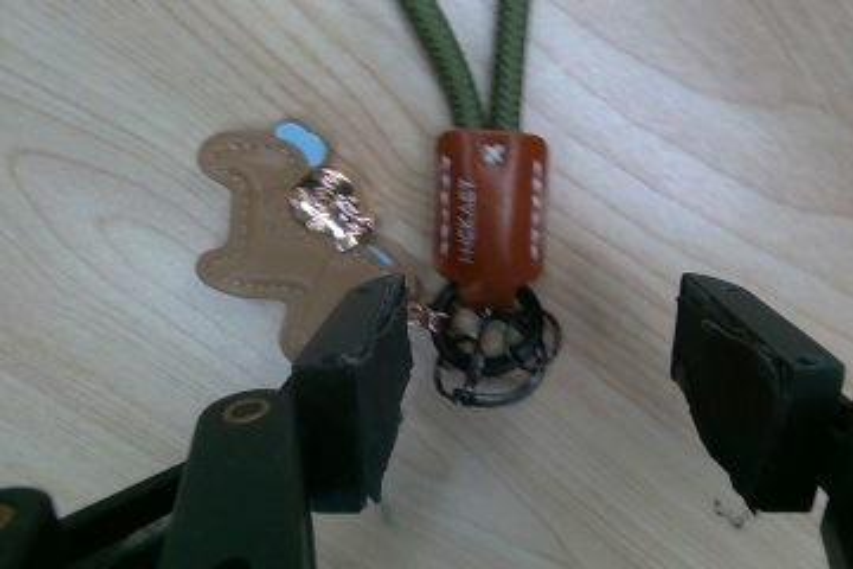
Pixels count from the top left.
Sanity check: how long is the brown leather charm at (489, 160) really? Give it in metres. Answer in a sentence. -> The overall length of the brown leather charm at (489, 160) works out to 0.039 metres.
How far away does the brown leather charm at (489, 160) sit from the point where this was shot? Give it in metres. Answer in a sentence. -> The camera's distance to the brown leather charm at (489, 160) comes out to 0.108 metres.
0.05 metres of clearance, enough for the brown leather charm at (489, 160)? -> yes
